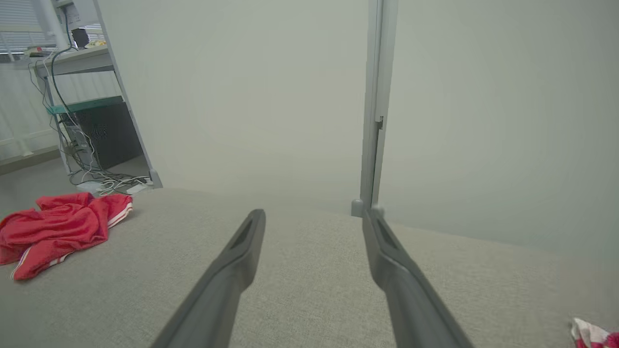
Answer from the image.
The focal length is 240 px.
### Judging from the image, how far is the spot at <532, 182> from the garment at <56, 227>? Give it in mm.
956 millimetres

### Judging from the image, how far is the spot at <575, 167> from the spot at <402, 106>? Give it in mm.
400 millimetres

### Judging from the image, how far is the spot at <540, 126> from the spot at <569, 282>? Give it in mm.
361 millimetres

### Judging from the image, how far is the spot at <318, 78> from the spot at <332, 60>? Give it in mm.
59 millimetres

